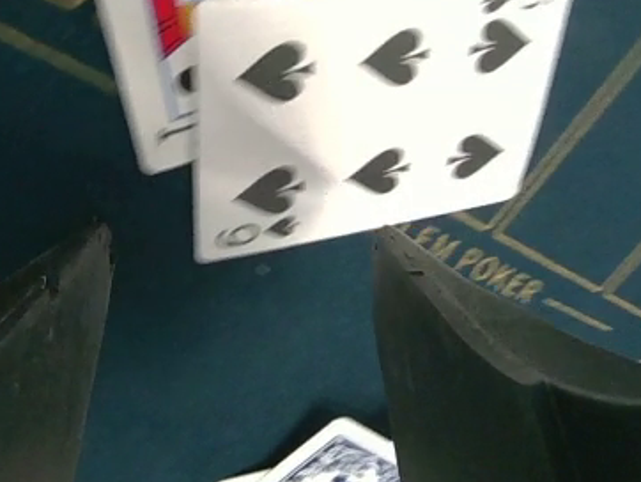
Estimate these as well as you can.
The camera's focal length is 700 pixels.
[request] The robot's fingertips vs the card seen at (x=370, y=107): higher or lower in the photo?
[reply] Lower
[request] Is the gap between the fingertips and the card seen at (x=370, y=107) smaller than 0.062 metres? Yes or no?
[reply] Yes
